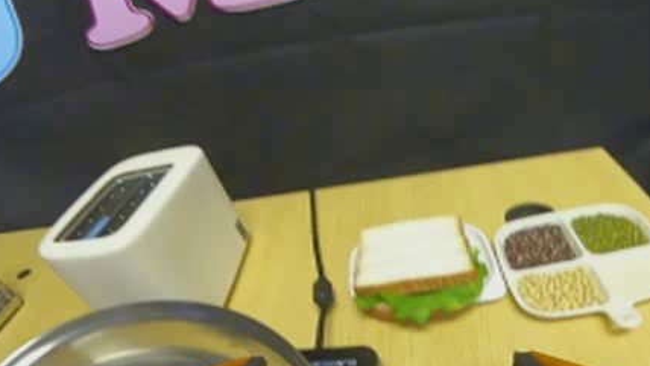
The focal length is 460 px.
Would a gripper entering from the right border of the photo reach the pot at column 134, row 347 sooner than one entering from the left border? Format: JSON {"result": "no"}
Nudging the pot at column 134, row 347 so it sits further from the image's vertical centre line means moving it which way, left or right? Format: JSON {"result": "left"}
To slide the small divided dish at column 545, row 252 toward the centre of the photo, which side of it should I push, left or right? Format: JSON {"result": "right"}
